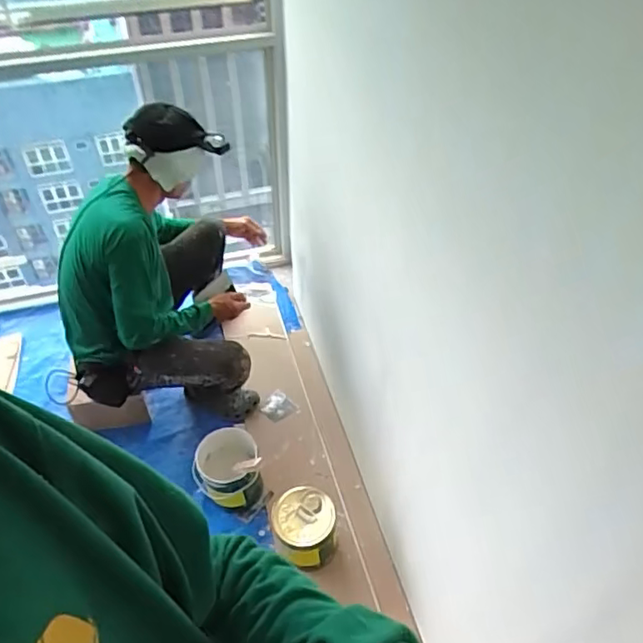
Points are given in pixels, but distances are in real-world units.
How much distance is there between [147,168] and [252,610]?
1200mm

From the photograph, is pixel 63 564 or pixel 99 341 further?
pixel 99 341

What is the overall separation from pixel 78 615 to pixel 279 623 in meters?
0.142

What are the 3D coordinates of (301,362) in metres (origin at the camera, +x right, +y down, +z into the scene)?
(-0.067, 0.136, 1.908)

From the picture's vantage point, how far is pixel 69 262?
143.6 centimetres

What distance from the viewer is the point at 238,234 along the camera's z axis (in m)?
1.949

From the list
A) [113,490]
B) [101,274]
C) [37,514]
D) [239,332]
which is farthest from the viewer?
[239,332]

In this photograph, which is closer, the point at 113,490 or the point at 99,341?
the point at 113,490

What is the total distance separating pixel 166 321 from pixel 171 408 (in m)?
0.418

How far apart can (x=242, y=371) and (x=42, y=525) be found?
1.247 meters

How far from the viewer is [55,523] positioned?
0.861 ft

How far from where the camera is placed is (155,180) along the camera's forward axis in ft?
4.621

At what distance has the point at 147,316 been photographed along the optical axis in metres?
1.449

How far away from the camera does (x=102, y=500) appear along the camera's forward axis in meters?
0.293

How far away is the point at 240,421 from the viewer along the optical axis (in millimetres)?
1872

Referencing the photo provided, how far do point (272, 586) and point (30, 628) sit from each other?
0.182 metres

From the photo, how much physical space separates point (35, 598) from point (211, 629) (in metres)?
0.148

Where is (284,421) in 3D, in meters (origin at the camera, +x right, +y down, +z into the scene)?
(-0.117, 0.314, 1.829)

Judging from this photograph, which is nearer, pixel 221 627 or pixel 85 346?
pixel 221 627

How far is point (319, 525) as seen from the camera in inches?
57.33

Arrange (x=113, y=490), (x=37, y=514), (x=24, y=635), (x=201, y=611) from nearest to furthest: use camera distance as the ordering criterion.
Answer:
(x=24, y=635)
(x=37, y=514)
(x=113, y=490)
(x=201, y=611)

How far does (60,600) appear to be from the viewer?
253 millimetres

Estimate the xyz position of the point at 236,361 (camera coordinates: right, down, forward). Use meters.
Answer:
(-0.219, 0.103, 1.486)
